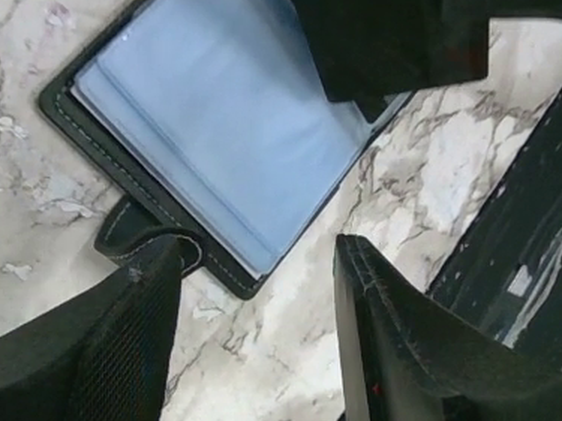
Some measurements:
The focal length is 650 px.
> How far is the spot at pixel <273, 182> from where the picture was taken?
22.8 cm
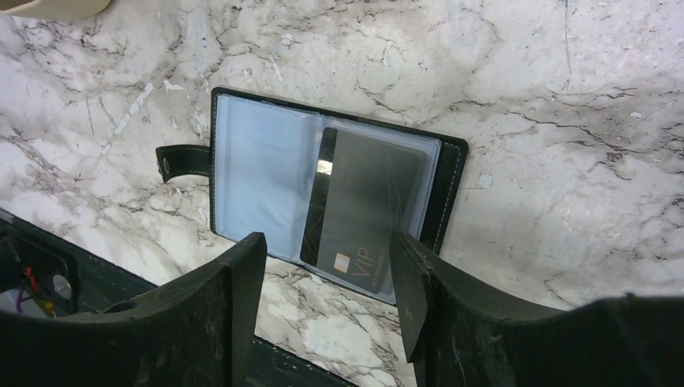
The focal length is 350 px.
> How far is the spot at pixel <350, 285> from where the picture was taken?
20.8 cm
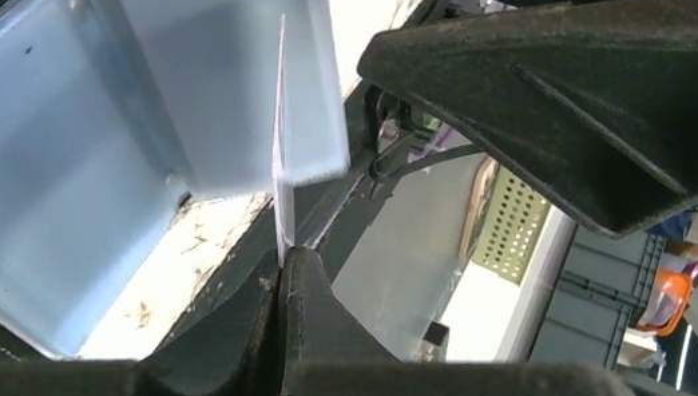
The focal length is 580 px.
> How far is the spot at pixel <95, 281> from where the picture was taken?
17.9 cm
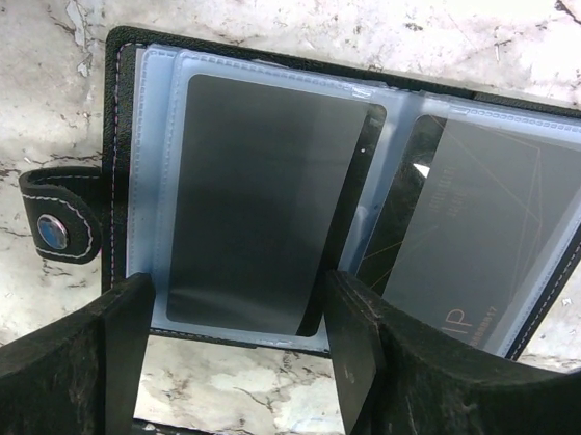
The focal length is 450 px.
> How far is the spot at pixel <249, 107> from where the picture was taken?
12.1 cm
